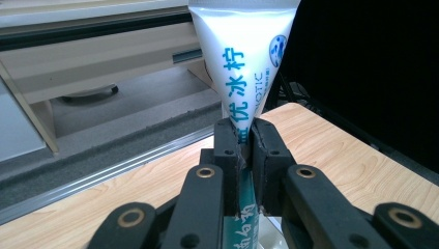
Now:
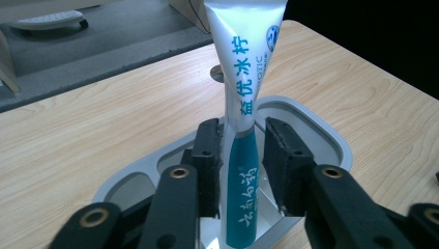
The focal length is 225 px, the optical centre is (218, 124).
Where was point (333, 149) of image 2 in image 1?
hidden
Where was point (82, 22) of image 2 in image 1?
[114, 88]
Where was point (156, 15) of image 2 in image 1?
[176, 79]
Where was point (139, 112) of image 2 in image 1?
[177, 191]
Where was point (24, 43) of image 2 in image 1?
[65, 107]
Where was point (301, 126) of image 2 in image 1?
hidden
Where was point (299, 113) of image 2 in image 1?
hidden
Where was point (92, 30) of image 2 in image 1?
[121, 95]
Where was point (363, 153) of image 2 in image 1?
hidden
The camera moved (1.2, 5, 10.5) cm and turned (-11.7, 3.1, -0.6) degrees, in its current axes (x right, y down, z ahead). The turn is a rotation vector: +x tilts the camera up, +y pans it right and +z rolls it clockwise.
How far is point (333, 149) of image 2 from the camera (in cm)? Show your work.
Same point in image 1: hidden, so can't triangulate
Depth ≈ 15.0 cm
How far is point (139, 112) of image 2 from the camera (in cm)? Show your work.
Same point in image 1: (177, 191)
Lens distortion: small
With the camera's turn undone = (177, 191) rotated by (11.7, -3.1, 0.6) degrees = (166, 143)
Disparity in y = 143 - 112 = 31 px
Pixels from centre = 143 - 124 = 19 px
Depth = (focal length · move down - pixels from centre · move ahead) / disparity = (225 · 5 - 19 · 10.5) / 31 = (1125 - 199.5) / 31 = 925.5 / 31 = 29.9 cm
